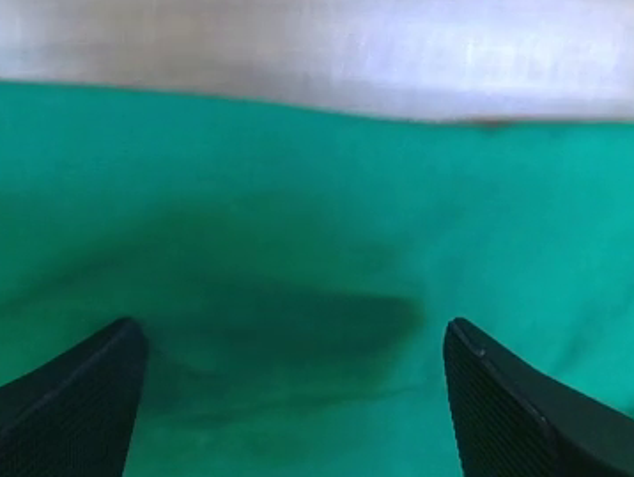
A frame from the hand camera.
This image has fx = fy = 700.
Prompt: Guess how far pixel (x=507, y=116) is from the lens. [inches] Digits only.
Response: 6.5

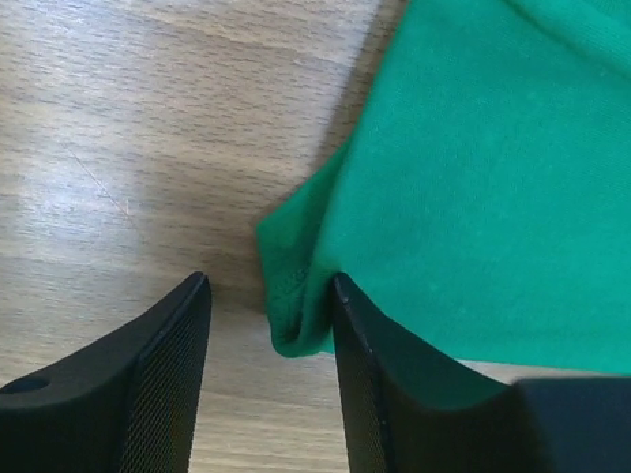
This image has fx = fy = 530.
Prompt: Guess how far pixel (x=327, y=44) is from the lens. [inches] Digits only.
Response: 5.3

